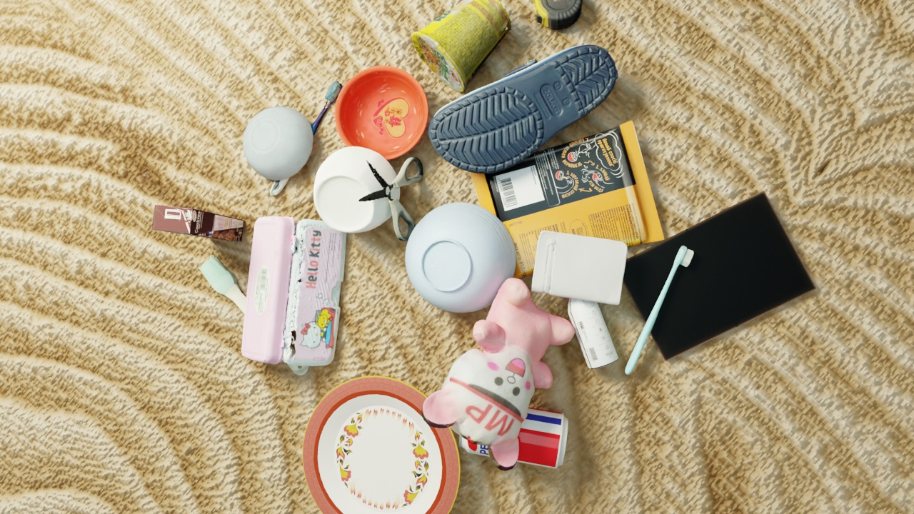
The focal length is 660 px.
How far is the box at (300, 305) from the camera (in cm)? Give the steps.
Opposite edges: (313, 219), (296, 373)
Actual size across the line of sight: about 21.5 cm
Size in pixels = sqrt((313 - 296)^2 + (373 - 219)^2) = 155 px
Distance from the camera = focal length * actual size / size in pixels = 660 * 21.5 / 155 = 91.5 cm
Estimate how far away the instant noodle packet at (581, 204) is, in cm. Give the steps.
Opposite edges: (480, 204), (643, 159)
Actual size across the line of sight: about 22.3 cm
Size in pixels = sqrt((643 - 480)^2 + (204 - 159)^2) = 169 px
Distance from the camera = focal length * actual size / size in pixels = 660 * 22.3 / 169 = 87.1 cm
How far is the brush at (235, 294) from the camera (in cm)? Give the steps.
Opposite edges: (204, 262), (308, 370)
Actual size across the line of sight: about 21.3 cm
Size in pixels = sqrt((308 - 204)^2 + (370 - 262)^2) = 150 px
Distance from the camera = focal length * actual size / size in pixels = 660 * 21.3 / 150 = 93.7 cm
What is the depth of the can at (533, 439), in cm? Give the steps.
Opposite edges: (458, 438), (564, 455)
Actual size across the line of sight: about 13.9 cm
Size in pixels = sqrt((564 - 458)^2 + (455 - 438)^2) = 107 px
Distance from the camera = focal length * actual size / size in pixels = 660 * 13.9 / 107 = 85.7 cm
